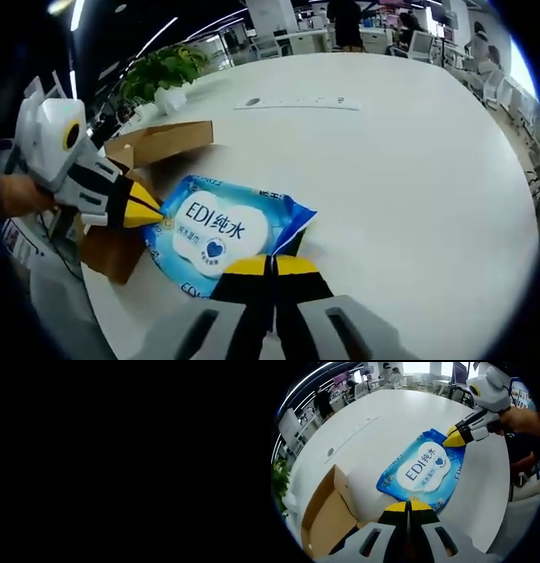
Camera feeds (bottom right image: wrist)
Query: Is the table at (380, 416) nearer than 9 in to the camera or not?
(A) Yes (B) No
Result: (B) No
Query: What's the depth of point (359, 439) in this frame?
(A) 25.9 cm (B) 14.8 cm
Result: (A) 25.9 cm
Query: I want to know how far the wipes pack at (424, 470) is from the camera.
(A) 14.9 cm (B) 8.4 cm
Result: (A) 14.9 cm
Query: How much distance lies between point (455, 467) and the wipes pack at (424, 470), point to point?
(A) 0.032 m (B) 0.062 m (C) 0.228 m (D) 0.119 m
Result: (B) 0.062 m
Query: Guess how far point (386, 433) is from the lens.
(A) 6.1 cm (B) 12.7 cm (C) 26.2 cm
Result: (C) 26.2 cm
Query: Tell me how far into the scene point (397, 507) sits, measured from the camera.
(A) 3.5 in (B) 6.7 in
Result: (A) 3.5 in
